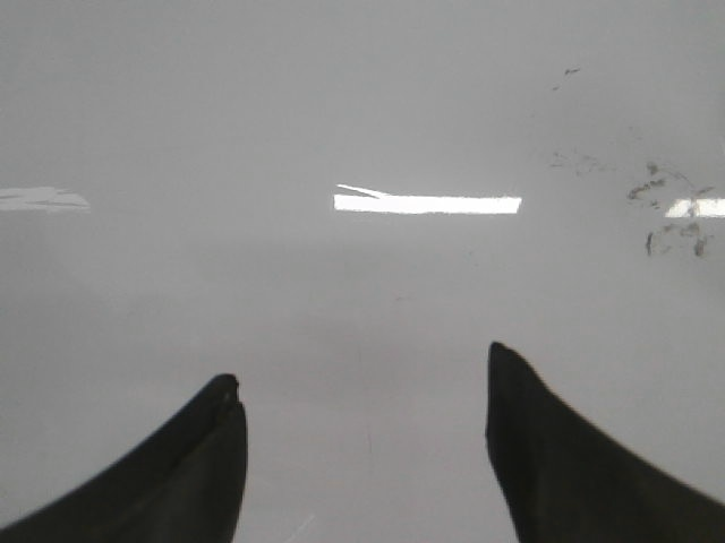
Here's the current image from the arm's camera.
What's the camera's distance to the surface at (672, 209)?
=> Around 357 mm
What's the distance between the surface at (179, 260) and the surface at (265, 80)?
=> Around 130 mm
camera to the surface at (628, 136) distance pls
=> Around 355 mm
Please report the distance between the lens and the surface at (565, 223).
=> Around 358 mm
